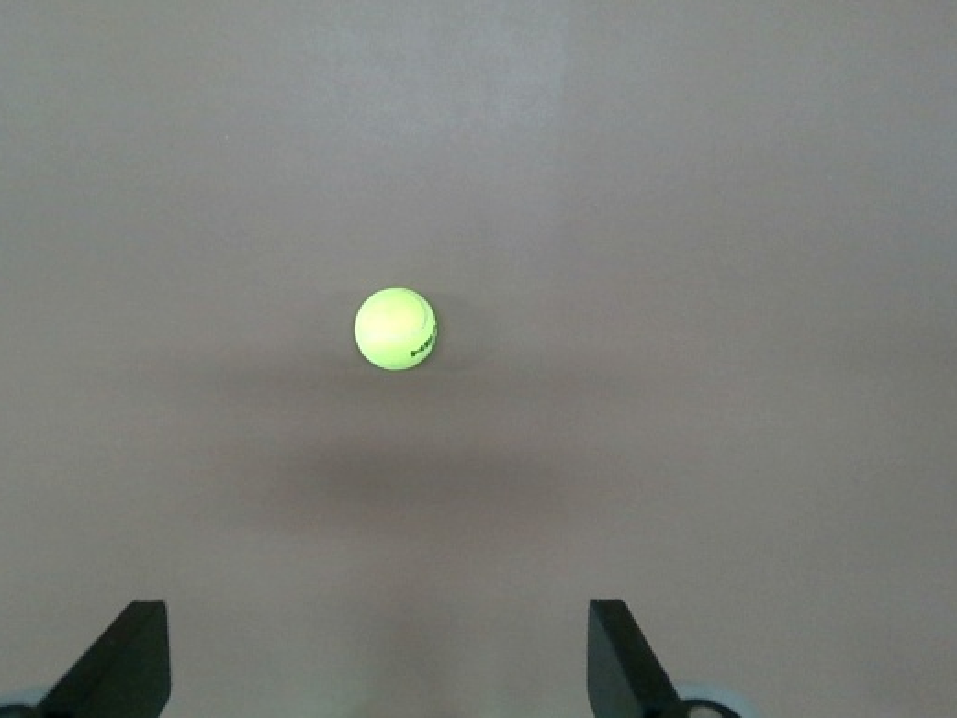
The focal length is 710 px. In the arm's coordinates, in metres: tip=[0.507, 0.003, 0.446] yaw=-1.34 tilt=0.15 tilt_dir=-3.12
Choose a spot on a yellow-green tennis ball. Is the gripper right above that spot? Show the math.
Yellow-green tennis ball: pixel (394, 320)
Where the gripper would land: (430, 293)
Gap right in the picture ≈ -0.027 m
Gap up in the picture ≈ -0.011 m
Picture right, in the arm's axes = (cos(yaw), sin(yaw)) = (cos(-1.34), sin(-1.34)) = (0.229, -0.973)
Picture up, in the arm's axes = (-sin(yaw), cos(yaw)) = (0.973, 0.229)
Move = gap right × picture right + gap up × picture up = -0.027 × (0.229, -0.973) + (-0.011) × (0.973, 0.229) = (-0.017, 0.024) m
New position = tip + move = (0.507, 0.003) + (-0.017, 0.024) = (0.490, 0.027) m
Length of the move = √((-0.017)² + 0.024²) = 0.029 m
Lined up (within 0.02 m)? 0.029 ≥ 0.02, so no
